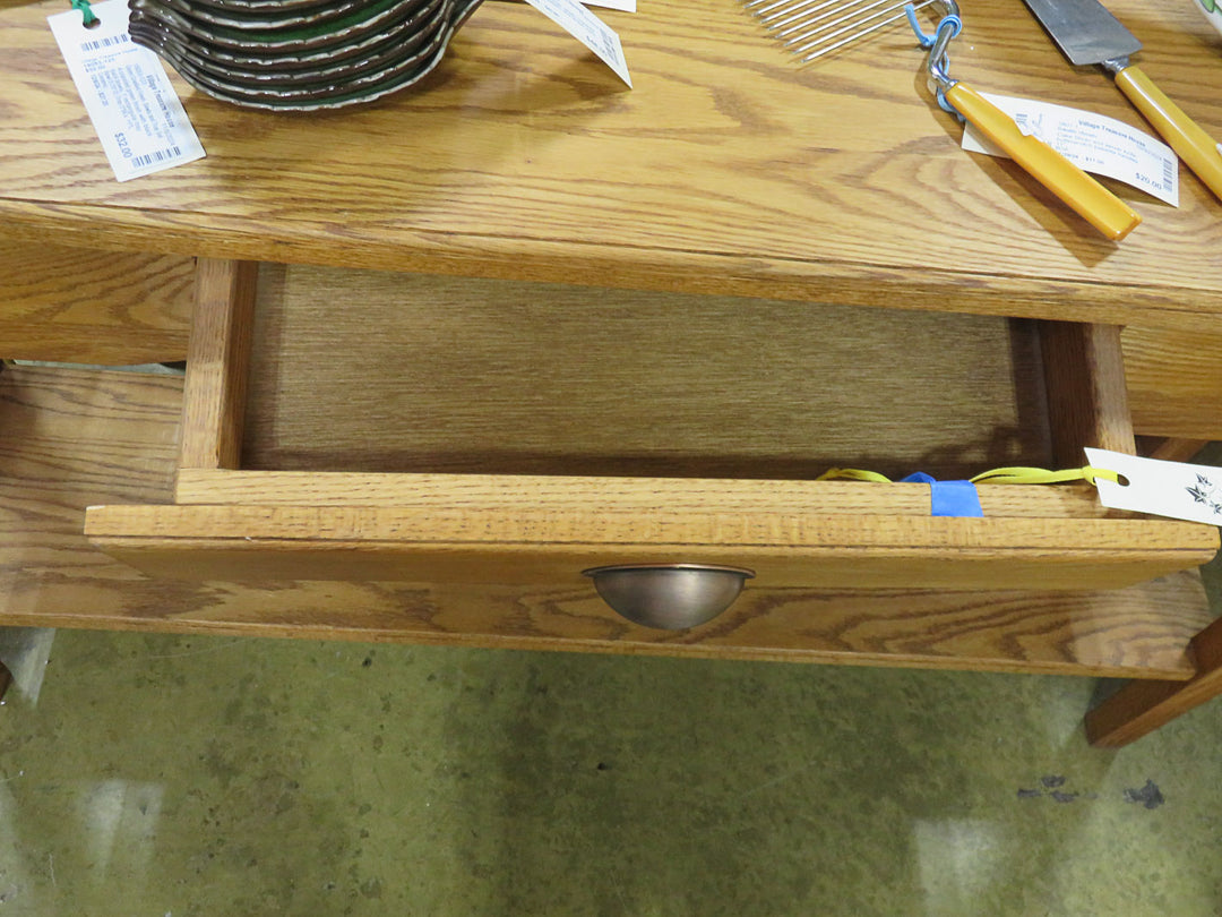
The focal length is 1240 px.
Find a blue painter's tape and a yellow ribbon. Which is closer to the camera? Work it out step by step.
Blue painter's tape: at (948, 495), depth ~ 62.7 cm
Yellow ribbon: at (989, 474), depth ~ 72.7 cm
Depths: 62.7 < 72.7
Closer: blue painter's tape
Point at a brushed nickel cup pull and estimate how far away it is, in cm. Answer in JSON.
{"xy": [669, 592], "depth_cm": 65.3}
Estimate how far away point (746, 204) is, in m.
0.634
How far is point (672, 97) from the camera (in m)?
0.659
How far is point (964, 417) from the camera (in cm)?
83.3
